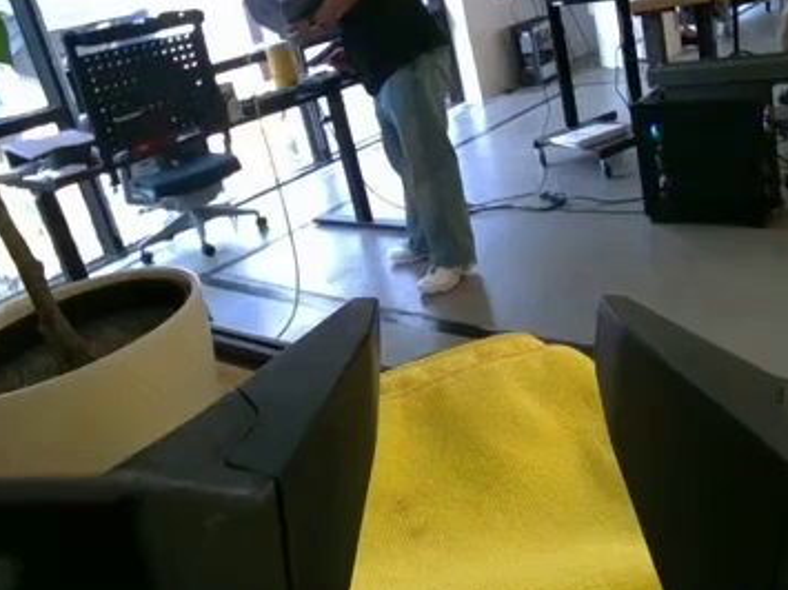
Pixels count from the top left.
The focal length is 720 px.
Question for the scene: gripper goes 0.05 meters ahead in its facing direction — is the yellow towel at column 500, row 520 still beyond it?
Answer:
yep
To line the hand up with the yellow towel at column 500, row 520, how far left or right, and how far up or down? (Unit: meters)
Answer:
right by 0.01 meters, down by 0.13 meters
